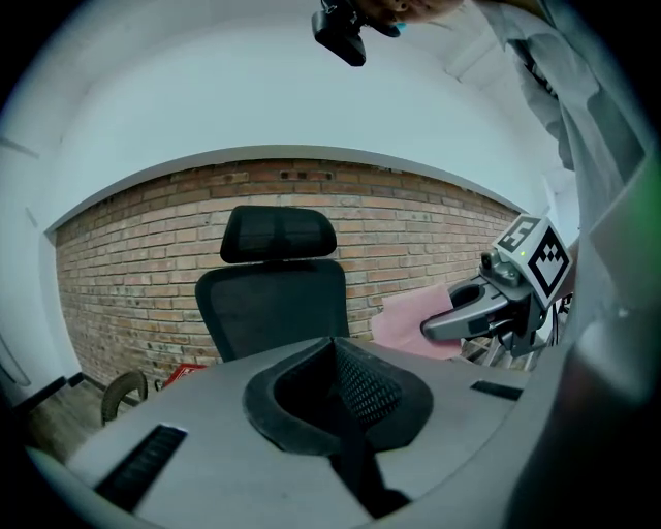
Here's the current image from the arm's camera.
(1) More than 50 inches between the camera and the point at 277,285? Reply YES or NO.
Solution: NO
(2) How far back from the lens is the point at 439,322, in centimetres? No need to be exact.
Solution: roughly 15 centimetres
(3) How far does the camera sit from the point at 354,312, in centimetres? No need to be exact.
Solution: roughly 75 centimetres
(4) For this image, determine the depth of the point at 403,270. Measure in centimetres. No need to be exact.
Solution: roughly 82 centimetres
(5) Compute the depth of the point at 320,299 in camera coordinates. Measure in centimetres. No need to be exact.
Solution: roughly 60 centimetres
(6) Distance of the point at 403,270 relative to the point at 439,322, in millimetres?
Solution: roughly 732 millimetres
